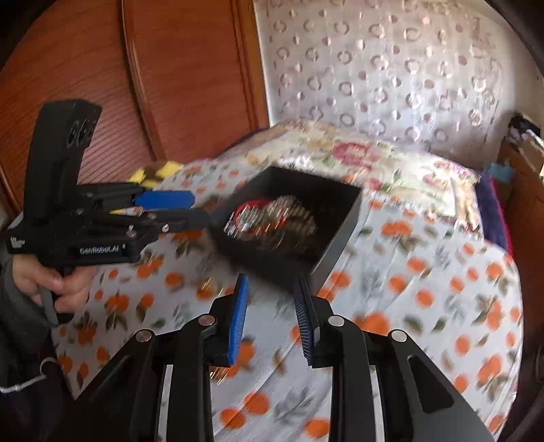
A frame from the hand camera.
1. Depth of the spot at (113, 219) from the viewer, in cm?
10.5 cm
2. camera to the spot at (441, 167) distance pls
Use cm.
82.3 cm
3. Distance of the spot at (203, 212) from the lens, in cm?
16.2 cm
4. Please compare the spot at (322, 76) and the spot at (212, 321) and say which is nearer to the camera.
The spot at (212, 321)
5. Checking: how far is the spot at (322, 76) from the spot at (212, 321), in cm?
217.9 cm
